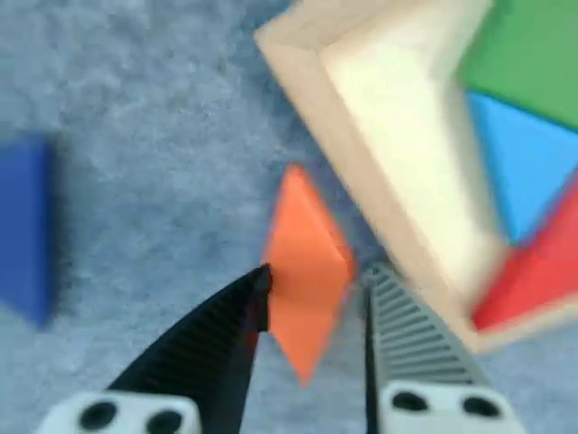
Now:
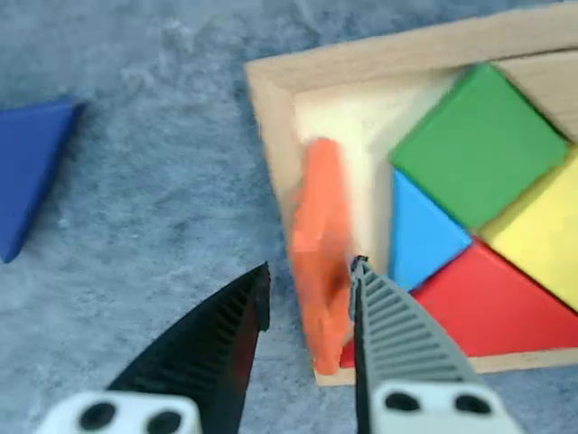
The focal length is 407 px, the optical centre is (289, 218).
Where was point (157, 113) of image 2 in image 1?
[138, 119]
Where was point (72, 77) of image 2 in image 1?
[27, 110]
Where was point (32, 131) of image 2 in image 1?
[8, 189]
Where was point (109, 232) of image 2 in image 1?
[135, 269]
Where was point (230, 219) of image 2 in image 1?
[263, 212]
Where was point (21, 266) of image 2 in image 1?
[64, 327]
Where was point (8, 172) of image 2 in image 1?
[3, 242]
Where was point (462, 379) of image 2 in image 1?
on the gripper
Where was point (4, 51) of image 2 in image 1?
out of view
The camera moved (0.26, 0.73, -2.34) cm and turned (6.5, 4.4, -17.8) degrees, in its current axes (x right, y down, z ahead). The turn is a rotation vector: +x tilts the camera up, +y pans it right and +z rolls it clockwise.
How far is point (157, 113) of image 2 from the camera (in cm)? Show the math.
Match in image 1: (138, 119)
Lens distortion: small
Corrected for the turn = (138, 119) rotated by (-6.5, -4.4, 17.8) degrees = (138, 118)
Parallax in x = 138 - 157 = -19 px
Pixels from centre = 138 - 289 = -151 px
Depth = (focal length * move right - pixels from centre * move ahead) / parallax = (407 * 0.26 - (-151) * (-2.34)) / (-19) = (105.82 - 353.34) / (-19) = -247.52 / (-19) = 13.0 cm
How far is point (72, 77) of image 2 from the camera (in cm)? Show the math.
Match in image 1: (27, 110)
Lens distortion: small
Corrected for the turn = (27, 110) rotated by (-6.5, -4.4, 17.8) degrees = (31, 73)
Parallax in x = 31 - 72 = -41 px
Pixels from centre = 31 - 289 = -258 px
Depth = (focal length * move right - pixels from centre * move ahead) / parallax = (407 * 0.26 - (-258) * (-2.34)) / (-41) = (105.82 - 603.72) / (-41) = -497.9 / (-41) = 12.1 cm
